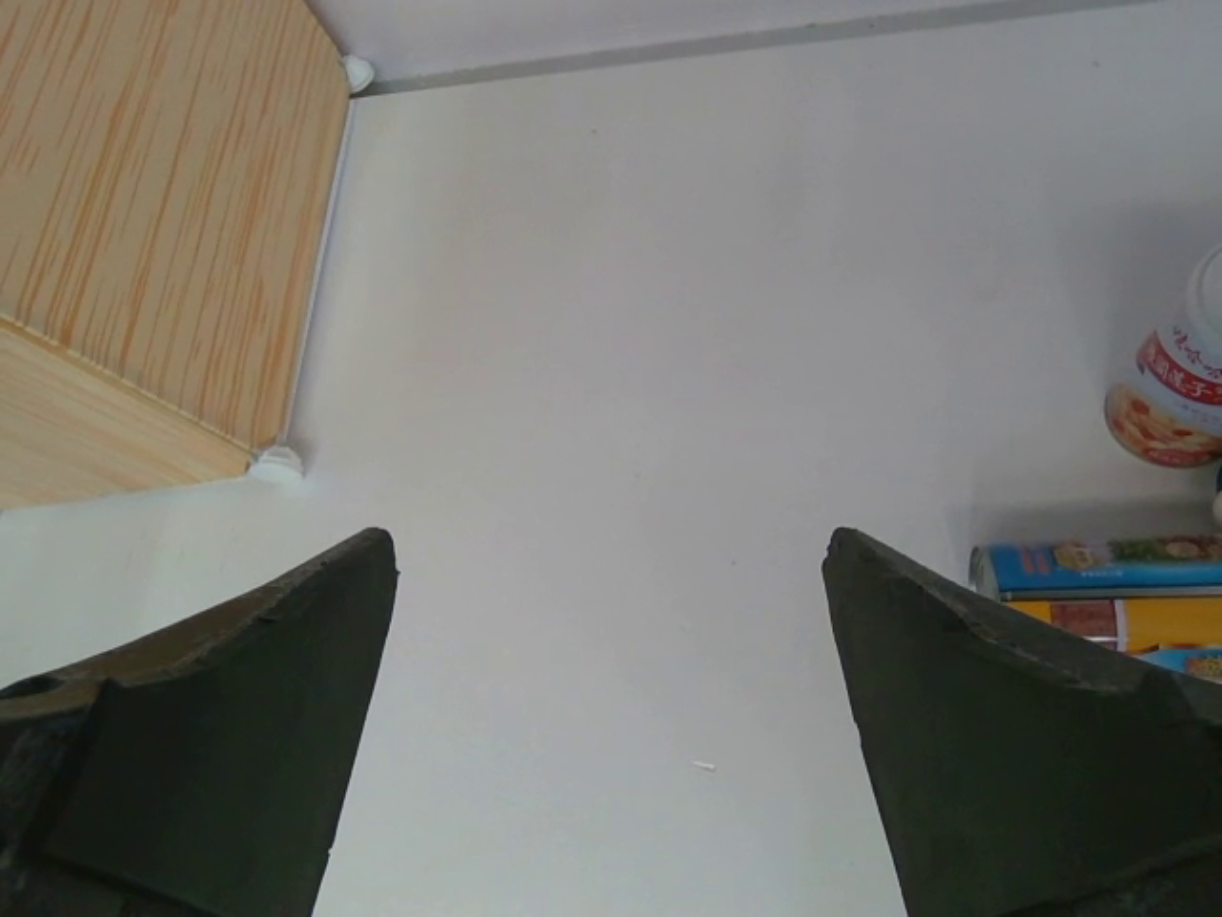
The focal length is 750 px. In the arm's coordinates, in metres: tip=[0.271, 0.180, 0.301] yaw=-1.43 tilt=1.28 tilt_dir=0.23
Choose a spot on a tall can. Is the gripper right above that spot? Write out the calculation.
Tall can: pixel (1165, 409)
Where the gripper would land: (750, 674)
Offset right in the picture: about 0.213 m
Offset up in the picture: about 0.113 m
Picture right, in the arm's axes = (cos(yaw), sin(yaw)) = (cos(-1.43), sin(-1.43)) = (0.140, -0.990)
Picture up, in the arm's axes = (-sin(yaw), cos(yaw)) = (0.990, 0.140)
Move = offset right * picture right + offset up * picture up = 0.213 * (0.140, -0.990) + 0.113 * (0.990, 0.140) = (0.142, -0.195) m
New position = tip + move = (0.271, 0.180) + (0.142, -0.195) = (0.413, -0.015) m
Distance to move = sqrt(0.142^2 + (-0.195)^2) = 0.241 m
Lined up (within 0.02 m)? 0.241 >= 0.02, so no
